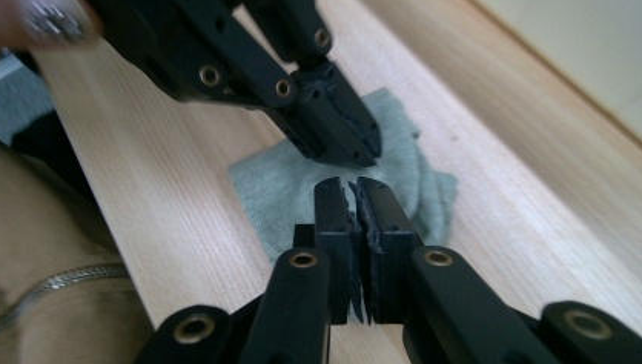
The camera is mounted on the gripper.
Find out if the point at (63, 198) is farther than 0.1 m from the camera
Yep
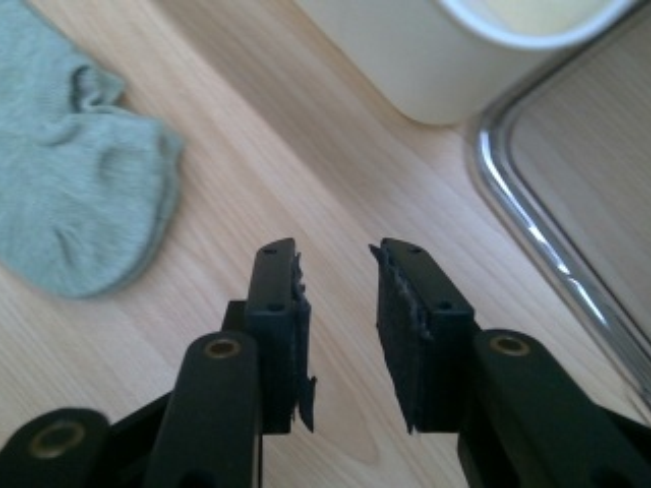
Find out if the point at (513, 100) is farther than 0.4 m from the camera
Nope
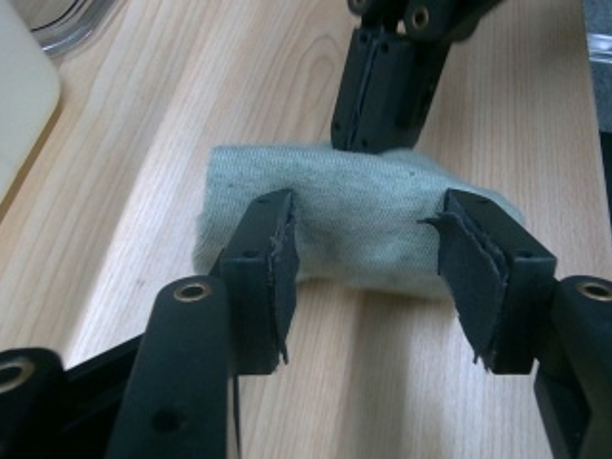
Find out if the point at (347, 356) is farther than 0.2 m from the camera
Nope
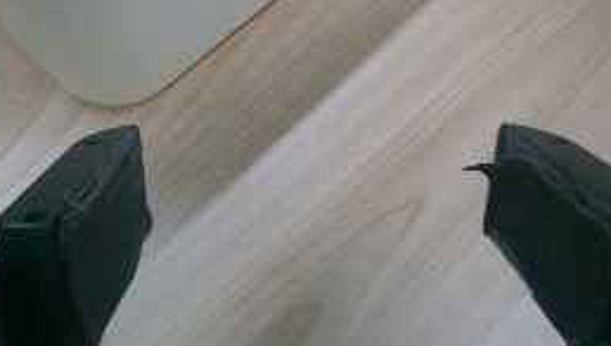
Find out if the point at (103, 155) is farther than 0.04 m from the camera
Yep
